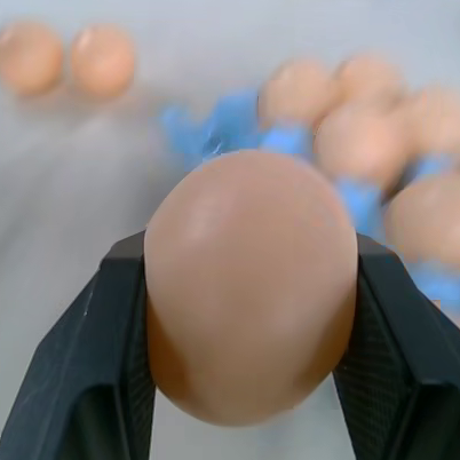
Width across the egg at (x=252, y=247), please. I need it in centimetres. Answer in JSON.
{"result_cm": 3.3}

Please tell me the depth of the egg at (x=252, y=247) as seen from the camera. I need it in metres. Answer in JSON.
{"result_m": 0.069}

